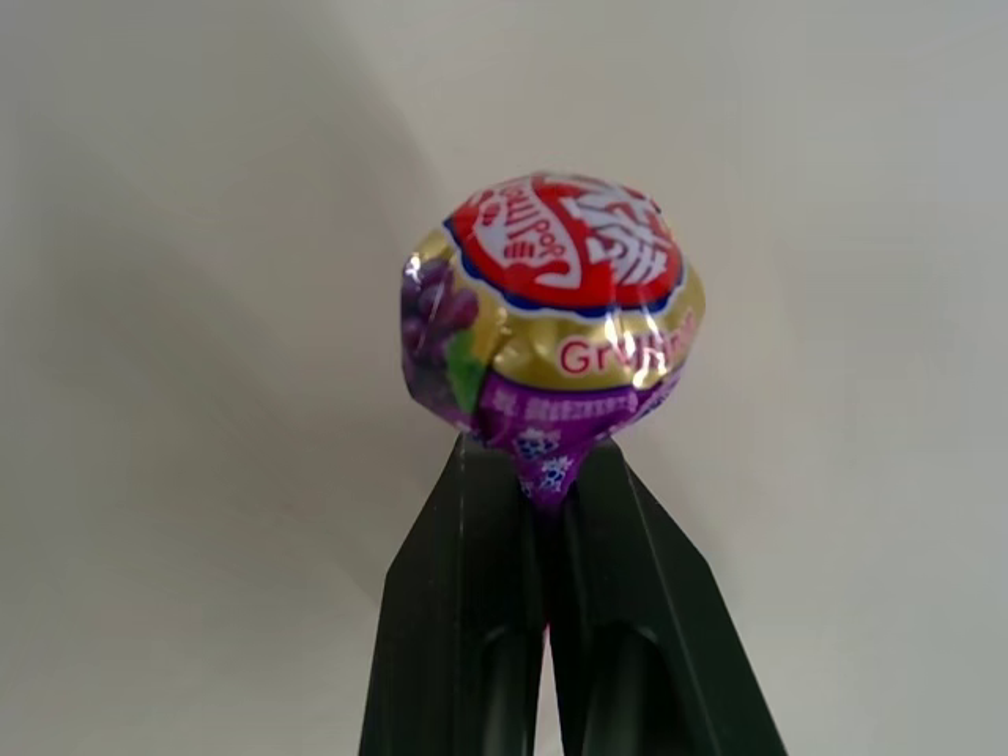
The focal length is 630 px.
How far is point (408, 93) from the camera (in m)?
0.106
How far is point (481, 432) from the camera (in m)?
0.065
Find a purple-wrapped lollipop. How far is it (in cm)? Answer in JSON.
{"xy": [544, 322], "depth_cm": 6.0}
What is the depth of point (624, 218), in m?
0.065
